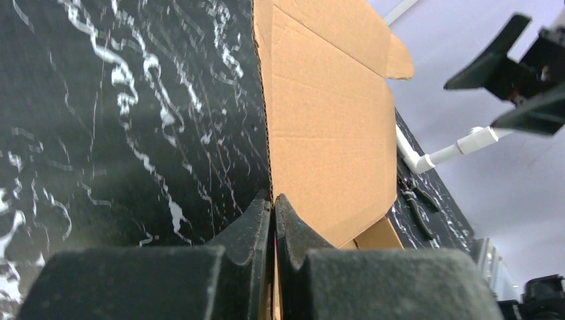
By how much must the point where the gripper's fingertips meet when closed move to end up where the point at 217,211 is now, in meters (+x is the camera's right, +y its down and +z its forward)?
(-0.059, 0.033, 0.148)

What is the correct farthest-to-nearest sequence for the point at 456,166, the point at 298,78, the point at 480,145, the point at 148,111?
1. the point at 456,166
2. the point at 480,145
3. the point at 148,111
4. the point at 298,78

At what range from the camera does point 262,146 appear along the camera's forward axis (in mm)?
385

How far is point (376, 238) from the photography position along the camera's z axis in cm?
39.4

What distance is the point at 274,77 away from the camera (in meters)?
0.166

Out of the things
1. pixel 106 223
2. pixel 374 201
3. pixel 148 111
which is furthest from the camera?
pixel 374 201

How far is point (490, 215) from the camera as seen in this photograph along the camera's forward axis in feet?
2.505

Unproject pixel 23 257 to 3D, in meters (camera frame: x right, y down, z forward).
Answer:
(-0.168, 0.063, 0.188)

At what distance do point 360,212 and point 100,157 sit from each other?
25.1 centimetres

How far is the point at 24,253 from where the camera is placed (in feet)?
0.622

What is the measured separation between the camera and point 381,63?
1.056 feet

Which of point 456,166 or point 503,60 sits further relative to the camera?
point 456,166

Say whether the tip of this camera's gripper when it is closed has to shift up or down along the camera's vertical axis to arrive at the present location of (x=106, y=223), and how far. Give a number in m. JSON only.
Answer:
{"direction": "down", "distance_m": 0.031}

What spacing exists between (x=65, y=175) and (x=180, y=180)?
9.4cm

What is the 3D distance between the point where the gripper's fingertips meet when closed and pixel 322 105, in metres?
0.098

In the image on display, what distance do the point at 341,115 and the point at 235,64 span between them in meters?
0.243

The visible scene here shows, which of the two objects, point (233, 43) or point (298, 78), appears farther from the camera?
point (233, 43)

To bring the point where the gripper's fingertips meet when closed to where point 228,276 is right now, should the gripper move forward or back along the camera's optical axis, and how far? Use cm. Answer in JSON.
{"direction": "back", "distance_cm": 10.6}

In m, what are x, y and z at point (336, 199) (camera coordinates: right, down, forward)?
(0.051, 0.032, 0.249)

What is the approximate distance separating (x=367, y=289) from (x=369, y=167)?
0.300 m

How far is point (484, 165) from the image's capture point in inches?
29.21

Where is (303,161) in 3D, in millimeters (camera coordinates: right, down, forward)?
(18, -1, 200)

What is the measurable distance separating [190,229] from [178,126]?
11.5 centimetres

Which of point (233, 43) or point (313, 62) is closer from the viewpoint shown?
point (313, 62)

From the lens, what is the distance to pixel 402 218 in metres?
0.541

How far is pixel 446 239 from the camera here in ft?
2.042

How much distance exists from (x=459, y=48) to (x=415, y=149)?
0.272 metres
